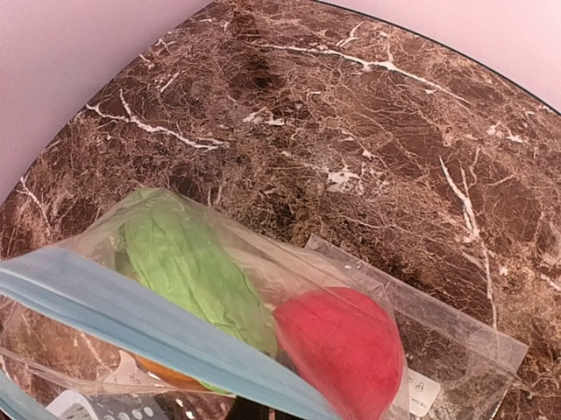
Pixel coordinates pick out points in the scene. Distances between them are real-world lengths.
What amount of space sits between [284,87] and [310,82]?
0.029 m

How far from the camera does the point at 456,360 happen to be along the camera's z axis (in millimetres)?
171

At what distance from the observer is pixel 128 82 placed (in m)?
0.386

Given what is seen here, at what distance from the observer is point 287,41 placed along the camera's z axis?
346 millimetres

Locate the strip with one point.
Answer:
[132,319]

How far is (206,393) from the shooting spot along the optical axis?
19.4 cm

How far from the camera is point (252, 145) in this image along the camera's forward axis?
0.283m

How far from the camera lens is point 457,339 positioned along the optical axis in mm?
177

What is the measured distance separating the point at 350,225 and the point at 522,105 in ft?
0.839

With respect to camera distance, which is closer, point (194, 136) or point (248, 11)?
point (194, 136)

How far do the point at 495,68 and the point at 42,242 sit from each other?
24.00 inches

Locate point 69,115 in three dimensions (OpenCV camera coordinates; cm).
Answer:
(-35.3, -16.7, 42.4)

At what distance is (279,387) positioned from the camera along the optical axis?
70 mm

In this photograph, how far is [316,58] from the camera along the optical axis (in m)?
0.320

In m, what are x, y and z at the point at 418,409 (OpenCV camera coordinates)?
(0.103, 0.140, 0.163)

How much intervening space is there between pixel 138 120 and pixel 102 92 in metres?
0.135

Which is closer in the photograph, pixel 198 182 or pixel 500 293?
pixel 500 293

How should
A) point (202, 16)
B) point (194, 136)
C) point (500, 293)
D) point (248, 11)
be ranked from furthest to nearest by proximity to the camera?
point (202, 16) → point (248, 11) → point (194, 136) → point (500, 293)
